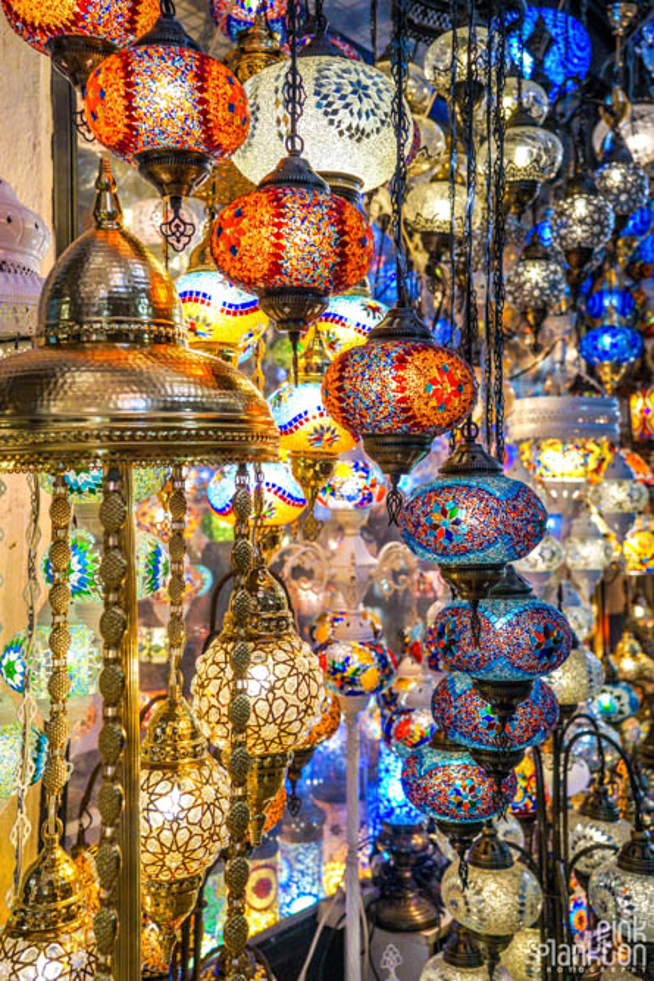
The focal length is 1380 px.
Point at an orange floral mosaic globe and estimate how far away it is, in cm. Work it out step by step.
Position in the image: (166, 103)
Endpoints: (85, 94), (249, 112)
Size in pixels = √((249 − 85)² + (112 − 94)²) = 165 px
Physical size ≈ 17.5 cm
Distance from the camera = focal length × physical size / size in pixels = 1380 × 17.5 / 165 = 146.4 cm
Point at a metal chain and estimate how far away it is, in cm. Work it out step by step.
Position in the image: (27, 691)
Endpoints: (9, 906), (33, 474)
Size in pixels = √((33 − 9)² + (906 − 474)²) = 433 px
Physical size ≈ 51.7 cm
Distance from the camera = focal length × physical size / size in pixels = 1380 × 51.7 / 433 = 164.8 cm
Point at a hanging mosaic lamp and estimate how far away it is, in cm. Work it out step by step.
Position in the image: (265, 689)
Endpoints: (259, 842), (262, 568)
Size in pixels = √((262 − 259)² + (842 − 568)²) = 274 px
Physical size ≈ 33.4 cm
Distance from the camera = focal length × physical size / size in pixels = 1380 × 33.4 / 274 = 168.2 cm
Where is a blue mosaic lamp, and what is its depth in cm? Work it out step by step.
Position in the image: (453, 790)
Endpoints: (412, 753), (488, 819)
Size in pixels = √((488 − 412)² + (819 − 753)²) = 101 px
Physical size ≈ 13.2 cm
Distance from the camera = focal length × physical size / size in pixels = 1380 × 13.2 / 101 = 180.4 cm
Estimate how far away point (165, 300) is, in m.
1.34
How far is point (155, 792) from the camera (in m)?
1.56
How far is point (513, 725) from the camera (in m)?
1.73
